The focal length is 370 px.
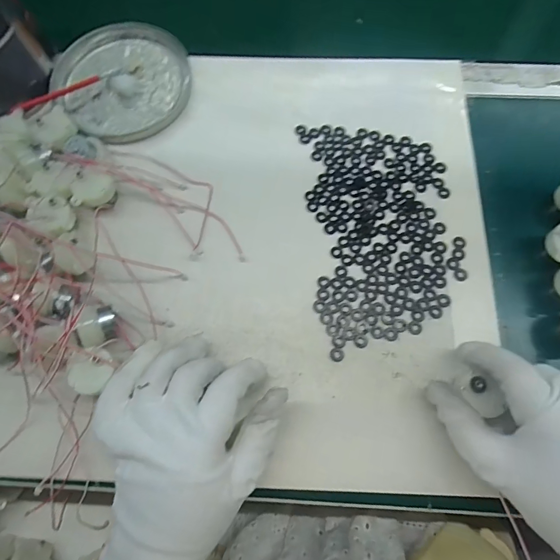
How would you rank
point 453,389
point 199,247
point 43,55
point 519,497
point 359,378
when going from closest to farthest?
point 519,497 → point 453,389 → point 359,378 → point 199,247 → point 43,55

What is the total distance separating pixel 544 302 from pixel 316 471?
22.9cm

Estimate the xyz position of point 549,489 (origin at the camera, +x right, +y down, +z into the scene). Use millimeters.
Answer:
(146, 113, 202)

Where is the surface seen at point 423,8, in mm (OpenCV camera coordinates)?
(329, -622, 856)

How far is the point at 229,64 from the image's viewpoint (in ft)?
1.20

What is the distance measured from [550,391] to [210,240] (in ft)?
0.83

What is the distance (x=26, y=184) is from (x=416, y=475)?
37.8 cm

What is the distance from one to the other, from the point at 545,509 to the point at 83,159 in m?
0.40

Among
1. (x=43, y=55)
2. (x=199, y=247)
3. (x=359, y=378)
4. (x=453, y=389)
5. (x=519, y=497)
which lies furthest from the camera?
(x=43, y=55)

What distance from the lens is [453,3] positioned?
0.83 meters

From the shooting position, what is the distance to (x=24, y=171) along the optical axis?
31.0 cm

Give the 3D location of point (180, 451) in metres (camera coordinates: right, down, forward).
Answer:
(-0.058, 0.100, 0.218)

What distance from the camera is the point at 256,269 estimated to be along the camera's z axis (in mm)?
307

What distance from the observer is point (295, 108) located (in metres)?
0.35

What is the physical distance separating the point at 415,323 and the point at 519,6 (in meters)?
0.89

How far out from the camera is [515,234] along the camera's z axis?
12.30 inches

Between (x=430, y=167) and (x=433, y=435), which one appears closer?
(x=433, y=435)

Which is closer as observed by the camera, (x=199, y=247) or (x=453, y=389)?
(x=453, y=389)

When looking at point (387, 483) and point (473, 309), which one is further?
point (473, 309)

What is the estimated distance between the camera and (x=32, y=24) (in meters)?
0.33

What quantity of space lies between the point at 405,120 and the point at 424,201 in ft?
0.28

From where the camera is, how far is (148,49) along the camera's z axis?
1.237 ft

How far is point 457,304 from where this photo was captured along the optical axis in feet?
0.96
